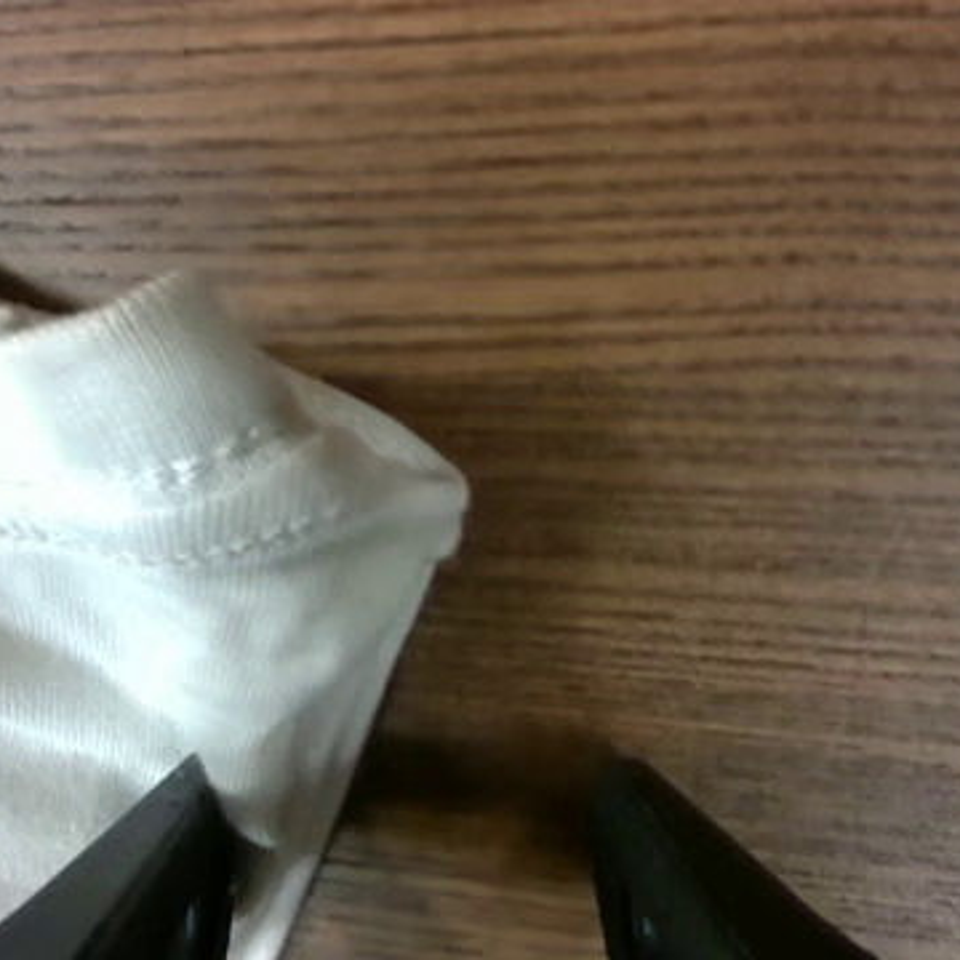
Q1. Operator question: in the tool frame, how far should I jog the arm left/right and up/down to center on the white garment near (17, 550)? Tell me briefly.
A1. Go 0.046 metres left and 0.024 metres up.

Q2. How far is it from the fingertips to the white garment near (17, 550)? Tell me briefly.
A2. It measures 0.053 metres.

